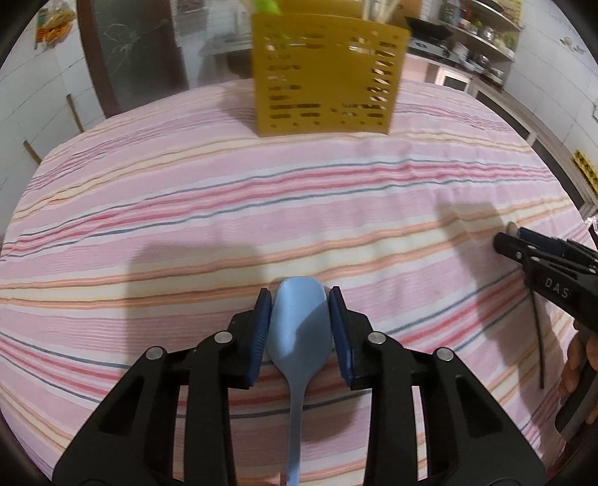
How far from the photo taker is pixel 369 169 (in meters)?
0.193

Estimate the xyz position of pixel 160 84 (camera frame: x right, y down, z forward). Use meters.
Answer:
(-0.892, -0.990, 1.037)

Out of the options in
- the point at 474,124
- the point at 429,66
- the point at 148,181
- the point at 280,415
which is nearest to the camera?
the point at 280,415

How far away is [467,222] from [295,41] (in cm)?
21.8

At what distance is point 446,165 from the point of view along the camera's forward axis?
0.206 metres

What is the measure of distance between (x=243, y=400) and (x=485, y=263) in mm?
199

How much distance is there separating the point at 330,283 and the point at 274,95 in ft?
0.587

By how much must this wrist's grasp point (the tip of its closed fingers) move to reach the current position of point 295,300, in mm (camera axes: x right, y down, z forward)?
(-2, -4, -20)

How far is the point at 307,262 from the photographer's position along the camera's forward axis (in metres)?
0.144

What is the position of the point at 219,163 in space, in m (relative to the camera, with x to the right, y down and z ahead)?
(-0.072, -0.068, 0.194)

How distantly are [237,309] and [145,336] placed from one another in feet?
0.213

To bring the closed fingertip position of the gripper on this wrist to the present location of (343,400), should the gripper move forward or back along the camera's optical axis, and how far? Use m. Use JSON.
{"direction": "back", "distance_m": 0.032}

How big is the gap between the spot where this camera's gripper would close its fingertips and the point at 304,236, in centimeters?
4.3

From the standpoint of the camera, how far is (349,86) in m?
0.189

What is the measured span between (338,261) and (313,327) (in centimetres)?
5.3

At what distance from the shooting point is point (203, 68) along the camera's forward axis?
3.485 ft

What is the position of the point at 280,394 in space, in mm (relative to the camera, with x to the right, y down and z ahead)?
(-10, 82, 100)

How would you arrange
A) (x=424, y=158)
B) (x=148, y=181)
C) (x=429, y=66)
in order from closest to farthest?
(x=148, y=181) < (x=424, y=158) < (x=429, y=66)

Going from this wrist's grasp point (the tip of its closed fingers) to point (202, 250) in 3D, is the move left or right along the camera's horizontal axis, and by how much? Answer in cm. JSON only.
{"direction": "left", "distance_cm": 6.5}

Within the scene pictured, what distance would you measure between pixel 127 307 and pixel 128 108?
1.700 m

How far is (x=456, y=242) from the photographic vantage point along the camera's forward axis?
0.153 m

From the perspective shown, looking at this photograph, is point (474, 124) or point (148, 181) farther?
point (474, 124)

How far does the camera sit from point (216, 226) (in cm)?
15.7

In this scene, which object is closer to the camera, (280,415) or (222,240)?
(280,415)

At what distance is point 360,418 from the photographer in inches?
3.60

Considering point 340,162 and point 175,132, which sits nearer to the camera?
point 340,162

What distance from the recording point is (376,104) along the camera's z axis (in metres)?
0.207
